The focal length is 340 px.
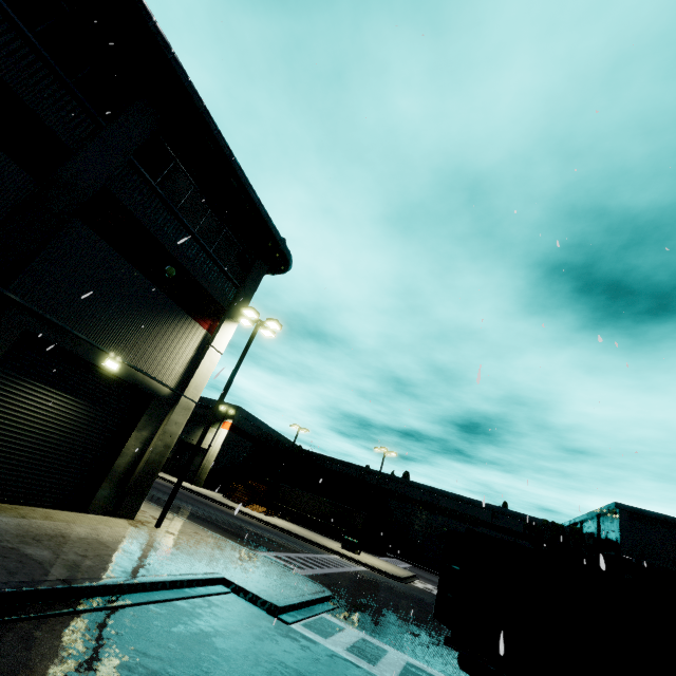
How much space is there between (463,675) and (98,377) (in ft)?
49.9

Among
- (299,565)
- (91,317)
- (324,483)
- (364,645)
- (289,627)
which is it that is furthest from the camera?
(324,483)

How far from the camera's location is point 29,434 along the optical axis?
10.3 m

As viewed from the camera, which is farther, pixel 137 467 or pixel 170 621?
pixel 137 467

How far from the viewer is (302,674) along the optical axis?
6855 mm

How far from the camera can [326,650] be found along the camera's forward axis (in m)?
8.47

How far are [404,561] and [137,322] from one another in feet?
166

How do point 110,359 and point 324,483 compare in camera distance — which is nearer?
point 110,359

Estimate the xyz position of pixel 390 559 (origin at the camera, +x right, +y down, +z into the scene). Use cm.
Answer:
(683, 2891, 4416)

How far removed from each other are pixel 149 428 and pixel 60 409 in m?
3.23

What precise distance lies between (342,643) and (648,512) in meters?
55.2

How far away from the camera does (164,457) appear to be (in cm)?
1405

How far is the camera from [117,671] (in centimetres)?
499

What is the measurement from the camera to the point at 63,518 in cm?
1021

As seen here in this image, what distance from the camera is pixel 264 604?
953 centimetres

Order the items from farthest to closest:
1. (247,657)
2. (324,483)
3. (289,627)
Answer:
(324,483) → (289,627) → (247,657)

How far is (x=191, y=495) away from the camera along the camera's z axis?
105 feet

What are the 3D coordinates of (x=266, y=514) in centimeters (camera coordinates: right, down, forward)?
(-758, 1881, 3594)

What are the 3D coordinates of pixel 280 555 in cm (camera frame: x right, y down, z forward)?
(-321, 1209, 1883)

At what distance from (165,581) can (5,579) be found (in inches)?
133

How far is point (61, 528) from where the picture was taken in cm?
923

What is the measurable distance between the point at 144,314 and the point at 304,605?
37.8 feet

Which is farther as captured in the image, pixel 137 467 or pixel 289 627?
pixel 137 467
